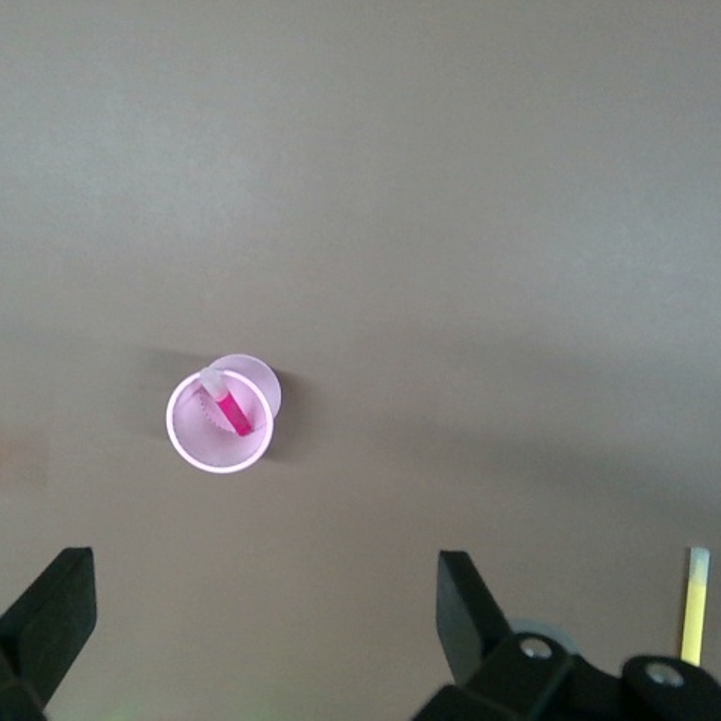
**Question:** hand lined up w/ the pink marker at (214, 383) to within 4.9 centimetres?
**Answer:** Nope.

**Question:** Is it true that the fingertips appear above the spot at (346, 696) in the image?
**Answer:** Yep.

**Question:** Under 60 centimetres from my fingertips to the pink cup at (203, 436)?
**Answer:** Yep.

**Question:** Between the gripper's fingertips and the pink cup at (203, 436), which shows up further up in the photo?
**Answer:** The pink cup at (203, 436).

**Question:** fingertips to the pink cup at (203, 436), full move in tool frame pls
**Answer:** 8.3 centimetres left, 3.5 centimetres down and 37.6 centimetres forward.

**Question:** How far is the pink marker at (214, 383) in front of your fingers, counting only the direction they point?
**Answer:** 30.6 centimetres.

